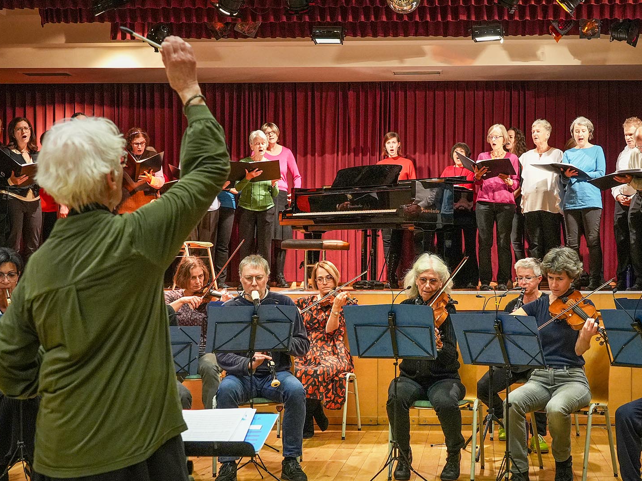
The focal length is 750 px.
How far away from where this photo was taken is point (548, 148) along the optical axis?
291 inches

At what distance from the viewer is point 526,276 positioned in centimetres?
531

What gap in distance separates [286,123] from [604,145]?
162 inches

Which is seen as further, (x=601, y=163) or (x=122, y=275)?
(x=601, y=163)

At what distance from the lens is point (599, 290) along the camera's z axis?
6679mm

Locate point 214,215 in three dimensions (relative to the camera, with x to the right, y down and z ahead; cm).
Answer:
(-114, -27, 810)

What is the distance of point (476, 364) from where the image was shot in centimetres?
439

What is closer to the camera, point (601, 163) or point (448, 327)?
point (448, 327)

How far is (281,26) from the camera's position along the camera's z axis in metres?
8.13

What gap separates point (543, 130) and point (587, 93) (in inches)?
104

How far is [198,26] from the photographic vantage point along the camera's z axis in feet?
26.6

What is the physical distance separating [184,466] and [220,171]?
70cm

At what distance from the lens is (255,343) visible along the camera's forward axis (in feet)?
15.6

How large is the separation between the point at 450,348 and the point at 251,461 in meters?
1.51

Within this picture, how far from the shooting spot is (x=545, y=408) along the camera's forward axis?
456 cm

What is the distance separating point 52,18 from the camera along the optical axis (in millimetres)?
7859

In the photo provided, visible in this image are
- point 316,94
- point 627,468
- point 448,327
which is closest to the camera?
point 627,468

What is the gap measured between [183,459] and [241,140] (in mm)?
8403

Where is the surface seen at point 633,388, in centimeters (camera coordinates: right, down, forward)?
(256, 122, 611)

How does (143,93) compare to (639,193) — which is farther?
(143,93)

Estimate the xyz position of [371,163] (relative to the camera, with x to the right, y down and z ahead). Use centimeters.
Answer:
(66, -102, 993)

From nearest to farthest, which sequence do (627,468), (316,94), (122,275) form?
(122,275), (627,468), (316,94)

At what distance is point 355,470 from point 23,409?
207 centimetres
